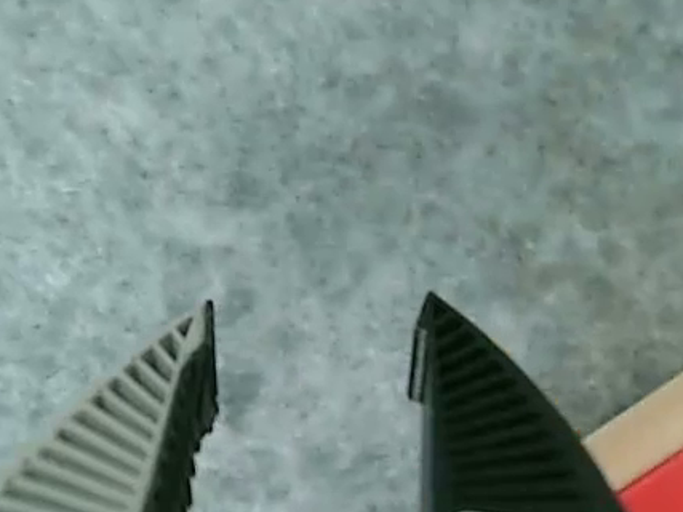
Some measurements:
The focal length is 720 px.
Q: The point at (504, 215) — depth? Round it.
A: I'd estimate 16 cm.
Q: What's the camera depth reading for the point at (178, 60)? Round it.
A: Looks like 14 cm.
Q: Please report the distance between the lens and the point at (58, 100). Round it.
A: Depth: 14 cm.
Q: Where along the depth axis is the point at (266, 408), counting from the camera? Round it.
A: It's 16 cm away.
